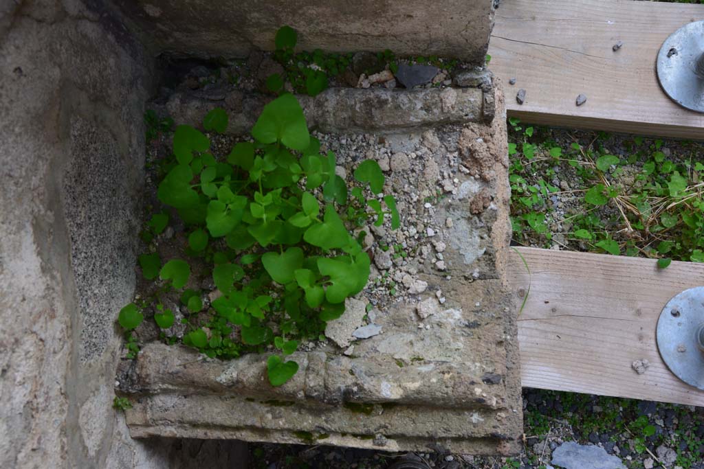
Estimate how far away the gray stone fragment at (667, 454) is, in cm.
83.8
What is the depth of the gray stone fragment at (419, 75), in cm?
67.7
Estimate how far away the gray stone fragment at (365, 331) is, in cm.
64.1
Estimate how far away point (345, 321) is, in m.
0.643
